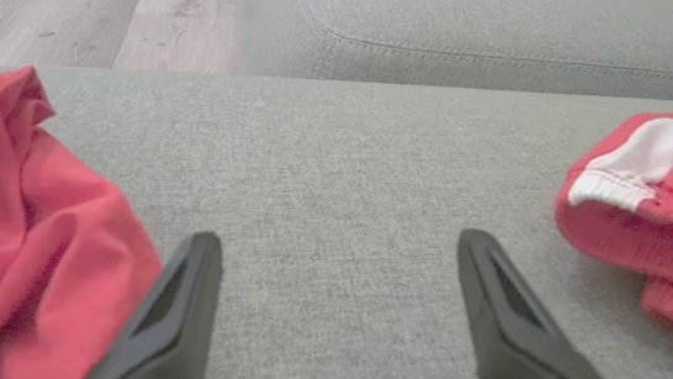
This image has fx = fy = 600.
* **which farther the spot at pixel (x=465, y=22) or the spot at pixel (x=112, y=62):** the spot at pixel (x=112, y=62)
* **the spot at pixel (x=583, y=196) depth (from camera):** 173 mm
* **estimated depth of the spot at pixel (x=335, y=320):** 171 mm
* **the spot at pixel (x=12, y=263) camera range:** 133 mm
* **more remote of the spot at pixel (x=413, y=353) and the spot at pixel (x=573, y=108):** the spot at pixel (x=573, y=108)
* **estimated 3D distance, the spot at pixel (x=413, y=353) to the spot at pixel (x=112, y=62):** 1110 mm
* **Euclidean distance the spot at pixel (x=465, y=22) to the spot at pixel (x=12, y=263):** 473 mm
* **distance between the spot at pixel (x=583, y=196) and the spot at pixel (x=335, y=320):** 80 mm
